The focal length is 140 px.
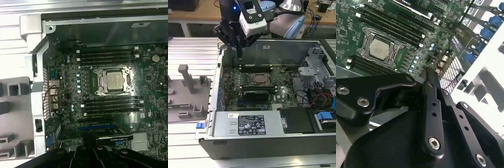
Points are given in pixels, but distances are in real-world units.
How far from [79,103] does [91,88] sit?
5.0 cm

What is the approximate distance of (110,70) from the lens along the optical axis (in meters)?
0.359

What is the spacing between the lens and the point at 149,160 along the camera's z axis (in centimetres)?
9.9

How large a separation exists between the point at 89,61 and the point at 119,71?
8.3 cm

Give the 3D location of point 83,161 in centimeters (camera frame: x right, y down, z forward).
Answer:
(-0.1, 5.3, 9.3)

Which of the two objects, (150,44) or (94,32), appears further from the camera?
(150,44)

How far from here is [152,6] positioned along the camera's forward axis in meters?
0.379

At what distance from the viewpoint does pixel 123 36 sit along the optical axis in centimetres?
31.3

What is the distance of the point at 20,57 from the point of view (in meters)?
0.372

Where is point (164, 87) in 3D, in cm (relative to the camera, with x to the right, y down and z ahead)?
(21.1, 0.9, 36.7)

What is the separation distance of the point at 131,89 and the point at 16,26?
0.354 metres

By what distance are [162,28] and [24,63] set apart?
33.3 cm

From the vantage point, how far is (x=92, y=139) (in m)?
0.142

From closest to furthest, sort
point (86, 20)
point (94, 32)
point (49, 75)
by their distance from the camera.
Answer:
point (86, 20) < point (94, 32) < point (49, 75)

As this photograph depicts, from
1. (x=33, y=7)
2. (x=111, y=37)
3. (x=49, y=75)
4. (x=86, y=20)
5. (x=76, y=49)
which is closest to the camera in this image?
(x=86, y=20)

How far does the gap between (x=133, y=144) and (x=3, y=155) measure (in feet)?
1.076

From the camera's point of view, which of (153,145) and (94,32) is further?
(153,145)

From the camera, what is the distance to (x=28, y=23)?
20.8 centimetres

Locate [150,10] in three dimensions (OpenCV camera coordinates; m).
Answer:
(0.104, -0.116, 0.219)

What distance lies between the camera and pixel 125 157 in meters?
0.106

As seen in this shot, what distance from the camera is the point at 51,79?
33.0 cm

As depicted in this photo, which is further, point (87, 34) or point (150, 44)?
point (150, 44)

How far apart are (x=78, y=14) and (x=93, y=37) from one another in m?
0.101
